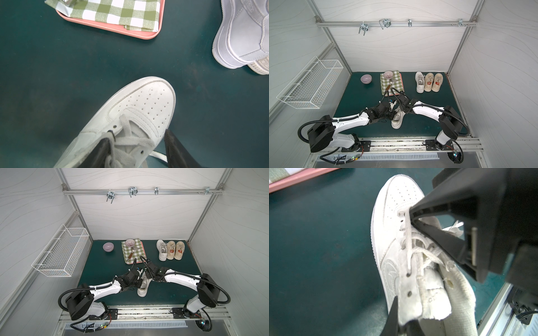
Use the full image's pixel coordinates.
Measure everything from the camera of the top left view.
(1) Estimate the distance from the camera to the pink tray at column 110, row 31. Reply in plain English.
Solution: 21.2 centimetres from the camera.
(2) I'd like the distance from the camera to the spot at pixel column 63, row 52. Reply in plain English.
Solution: The spot at pixel column 63, row 52 sits about 19.3 centimetres away.
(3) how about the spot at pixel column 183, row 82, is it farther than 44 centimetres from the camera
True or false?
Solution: False
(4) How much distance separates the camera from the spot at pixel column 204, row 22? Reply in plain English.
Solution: Roughly 24.1 centimetres from the viewpoint.
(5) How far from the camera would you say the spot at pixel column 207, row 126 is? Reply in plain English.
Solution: Looks like 19.5 centimetres.
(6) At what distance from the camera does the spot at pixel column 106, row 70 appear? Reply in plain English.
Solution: 19.5 centimetres.
